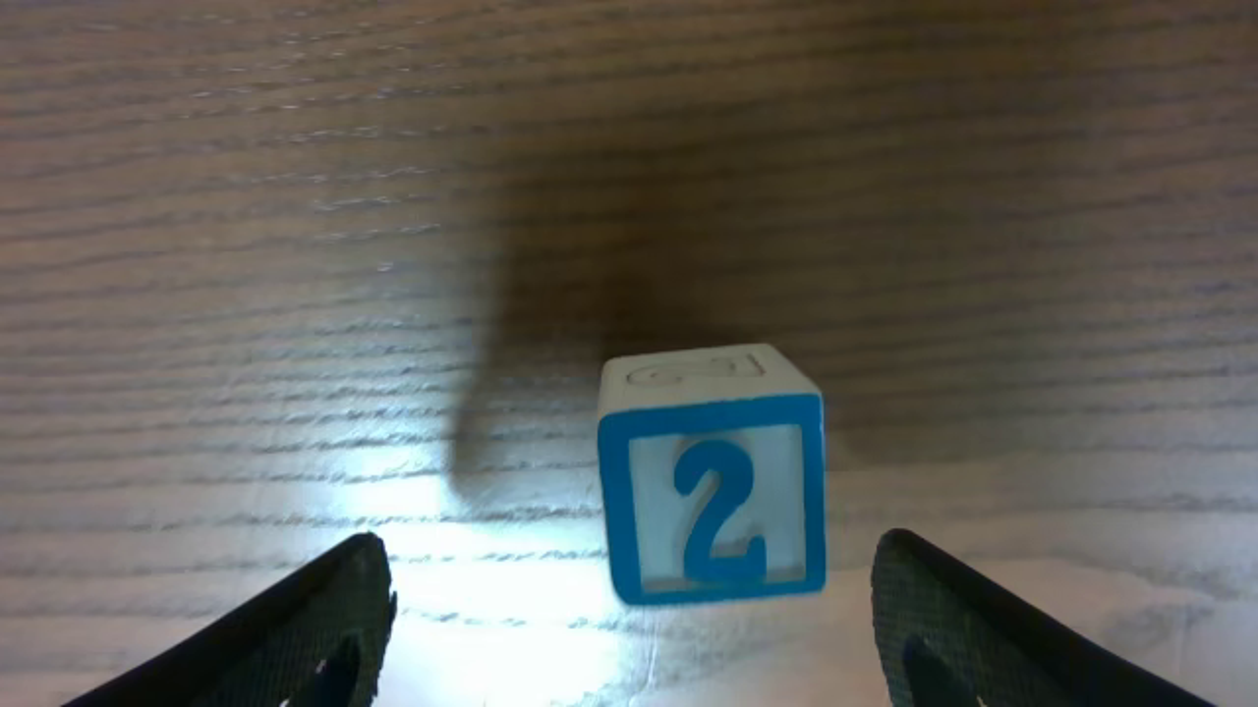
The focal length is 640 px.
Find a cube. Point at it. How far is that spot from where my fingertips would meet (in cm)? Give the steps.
Where the fingertips would meet: pixel (621, 584), depth ≈ 9.5 cm
Cube: pixel (710, 411), depth ≈ 8.0 cm
Forward = object depth − fingertip depth = 8.0 − 9.5 = -1.5 cm
Right of the fingertips ≈ 1.1 cm
Down from the fingertips ≈ -2.7 cm
Straight-line distance = √(forward² + right² + down²) = √((-1.5)² + 1.1² + (-2.7)²) = 3.3 cm
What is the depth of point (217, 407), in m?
0.11
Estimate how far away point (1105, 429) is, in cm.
11.4
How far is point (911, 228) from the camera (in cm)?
10.6
